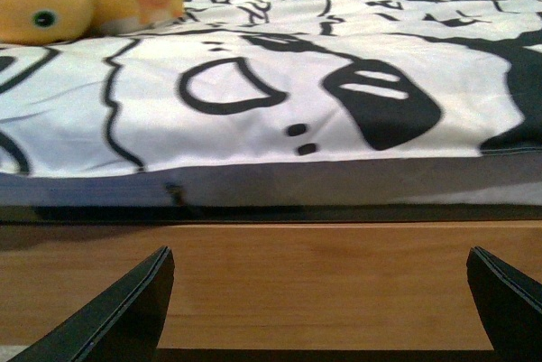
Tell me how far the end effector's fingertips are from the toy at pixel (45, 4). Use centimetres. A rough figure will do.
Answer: The gap is 31 cm.
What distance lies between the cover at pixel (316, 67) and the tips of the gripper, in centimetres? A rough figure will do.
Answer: Around 17 cm to the cover at pixel (316, 67).
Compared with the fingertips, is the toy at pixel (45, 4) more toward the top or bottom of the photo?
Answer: The toy at pixel (45, 4) is closer to the top edge than the fingertips.
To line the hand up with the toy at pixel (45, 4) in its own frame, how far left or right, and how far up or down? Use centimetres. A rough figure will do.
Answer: It's 20 cm left and 5 cm up.
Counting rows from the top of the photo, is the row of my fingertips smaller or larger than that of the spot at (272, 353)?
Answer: The row number is smaller for the fingertips.
